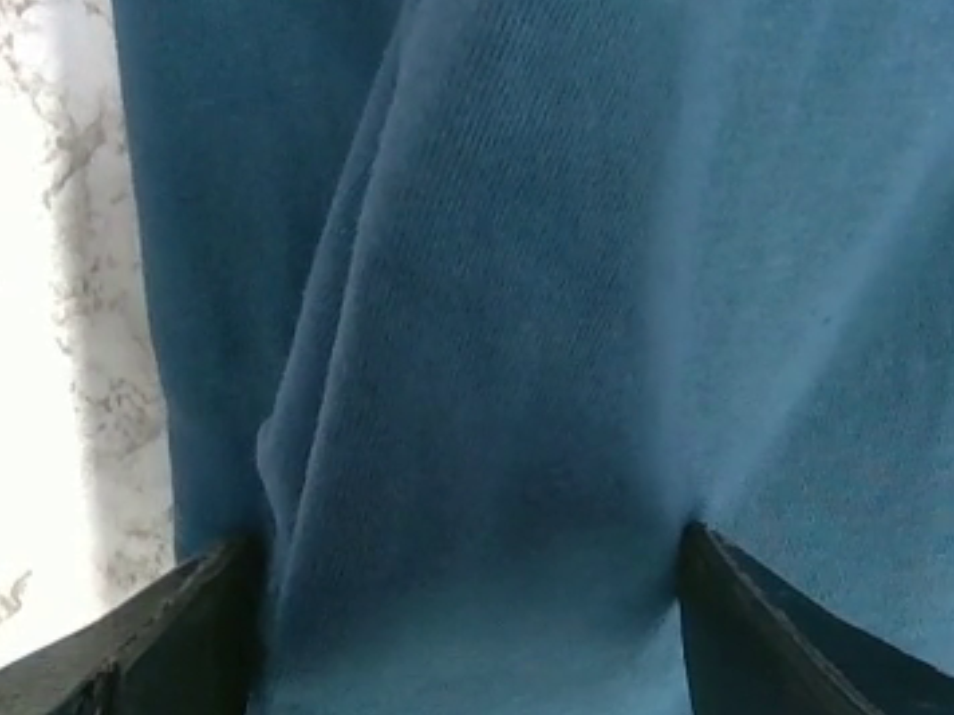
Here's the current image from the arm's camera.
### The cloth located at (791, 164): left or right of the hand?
right

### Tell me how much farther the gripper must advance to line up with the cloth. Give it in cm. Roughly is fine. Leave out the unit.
4

